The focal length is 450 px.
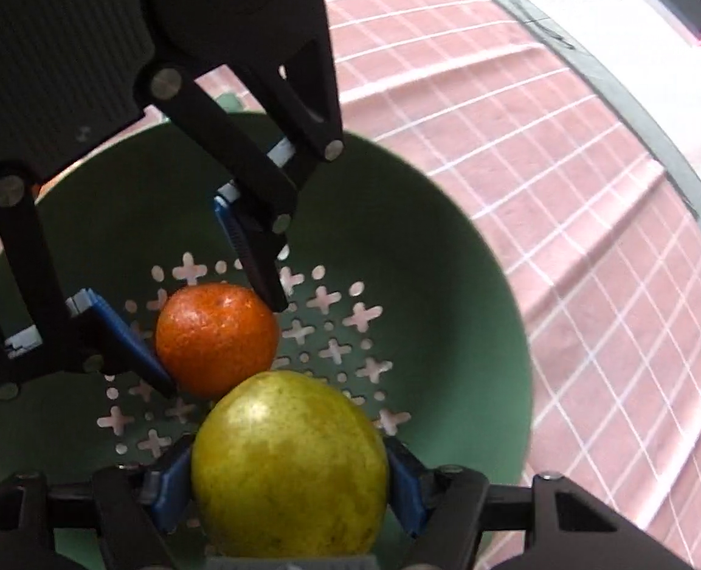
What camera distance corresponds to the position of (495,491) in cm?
8.6

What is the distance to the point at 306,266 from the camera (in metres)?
0.225

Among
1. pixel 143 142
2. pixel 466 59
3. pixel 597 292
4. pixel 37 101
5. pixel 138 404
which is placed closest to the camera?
pixel 37 101

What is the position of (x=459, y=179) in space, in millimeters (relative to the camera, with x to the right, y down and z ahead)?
(71, -68, 283)

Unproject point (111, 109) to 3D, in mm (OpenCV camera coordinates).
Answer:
(-41, -32, 69)

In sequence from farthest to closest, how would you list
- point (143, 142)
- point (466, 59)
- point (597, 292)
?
point (466, 59) → point (597, 292) → point (143, 142)

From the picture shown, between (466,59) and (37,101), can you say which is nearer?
(37,101)

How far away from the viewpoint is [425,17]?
1.190 ft

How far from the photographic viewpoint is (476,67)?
345mm

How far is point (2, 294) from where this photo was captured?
5.01 inches

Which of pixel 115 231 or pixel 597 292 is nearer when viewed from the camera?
pixel 115 231

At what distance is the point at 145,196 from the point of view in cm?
17.5

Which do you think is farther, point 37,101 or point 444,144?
point 444,144

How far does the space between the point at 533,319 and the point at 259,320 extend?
0.172 m

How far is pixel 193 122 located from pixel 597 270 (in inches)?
11.34

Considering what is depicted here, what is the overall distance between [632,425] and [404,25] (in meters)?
0.353

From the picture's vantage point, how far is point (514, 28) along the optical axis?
0.399 m

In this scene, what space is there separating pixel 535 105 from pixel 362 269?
9.85 inches

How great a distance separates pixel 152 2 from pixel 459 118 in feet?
0.916

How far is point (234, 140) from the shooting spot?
9.3 centimetres

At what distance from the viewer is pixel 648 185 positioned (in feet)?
1.132

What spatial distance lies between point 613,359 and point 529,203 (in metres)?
0.117

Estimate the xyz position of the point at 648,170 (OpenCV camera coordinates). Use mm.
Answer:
(287, -116, 358)
